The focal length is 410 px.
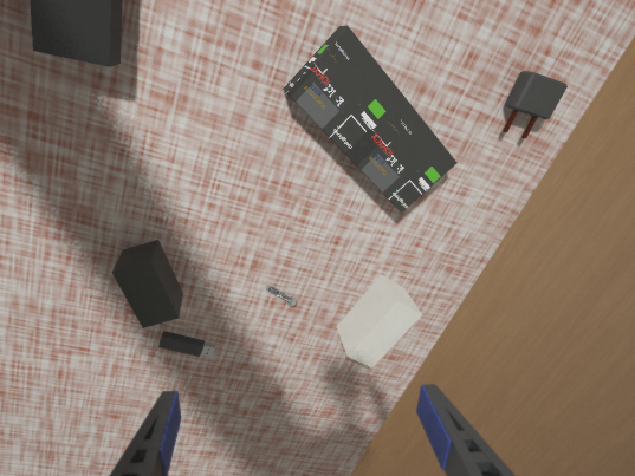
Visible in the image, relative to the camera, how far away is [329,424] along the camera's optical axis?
488mm

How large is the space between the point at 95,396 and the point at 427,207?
1.261ft

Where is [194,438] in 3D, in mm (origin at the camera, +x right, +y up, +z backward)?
(-146, -236, -457)

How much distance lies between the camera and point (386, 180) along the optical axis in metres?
0.33

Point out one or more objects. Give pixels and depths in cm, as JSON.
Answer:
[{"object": "block", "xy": [149, 284], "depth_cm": 31.4}, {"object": "plug", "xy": [186, 344], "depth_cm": 38.1}, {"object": "box", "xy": [369, 118], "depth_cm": 30.5}, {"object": "bolt", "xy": [282, 295], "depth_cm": 38.1}]

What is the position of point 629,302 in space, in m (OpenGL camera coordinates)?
(1.192, -0.256, -1.675)

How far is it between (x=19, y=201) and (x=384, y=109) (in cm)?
29.0

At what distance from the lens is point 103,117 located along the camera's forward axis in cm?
28.8

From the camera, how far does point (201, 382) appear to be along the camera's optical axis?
420 mm

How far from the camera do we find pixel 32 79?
269mm

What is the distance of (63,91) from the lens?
10.86 inches

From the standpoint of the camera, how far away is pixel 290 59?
0.30 metres

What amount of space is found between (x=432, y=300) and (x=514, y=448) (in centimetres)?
200.9

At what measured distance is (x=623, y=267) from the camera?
1581 millimetres
